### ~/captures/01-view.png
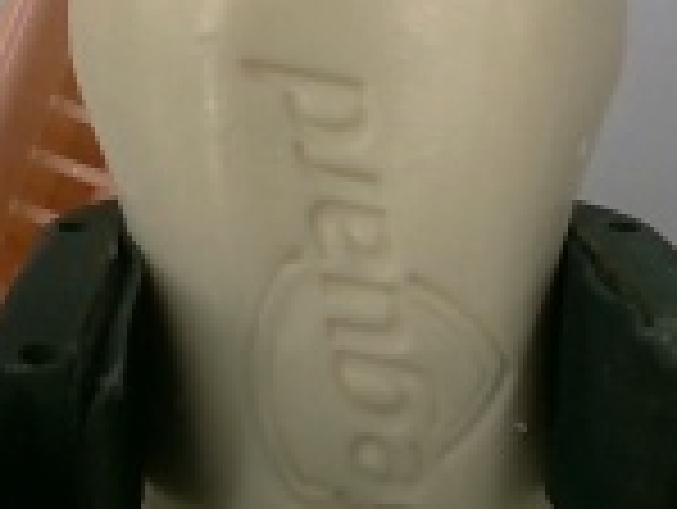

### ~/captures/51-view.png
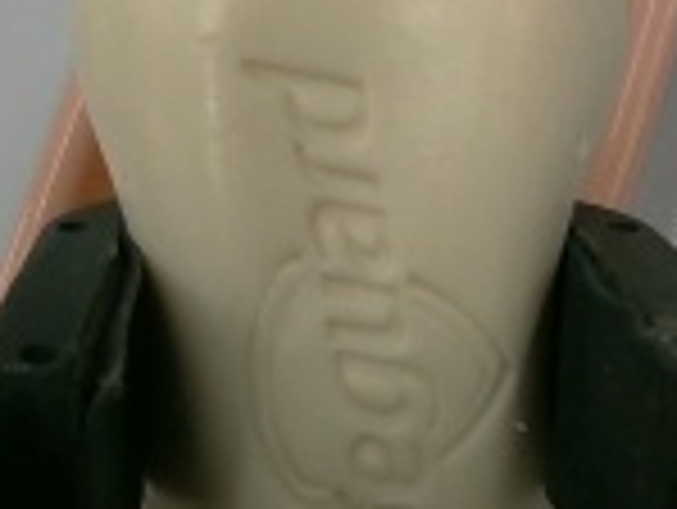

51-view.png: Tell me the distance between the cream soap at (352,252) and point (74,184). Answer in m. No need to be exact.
0.09 m

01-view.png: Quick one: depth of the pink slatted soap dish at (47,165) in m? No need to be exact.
0.17 m

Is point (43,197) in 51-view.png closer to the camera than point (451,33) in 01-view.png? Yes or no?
No

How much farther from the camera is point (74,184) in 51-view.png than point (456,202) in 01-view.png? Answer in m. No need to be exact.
0.07 m

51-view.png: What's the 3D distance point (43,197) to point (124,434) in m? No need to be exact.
0.08 m

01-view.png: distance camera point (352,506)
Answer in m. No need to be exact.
0.08 m

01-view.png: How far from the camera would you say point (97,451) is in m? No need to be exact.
0.07 m

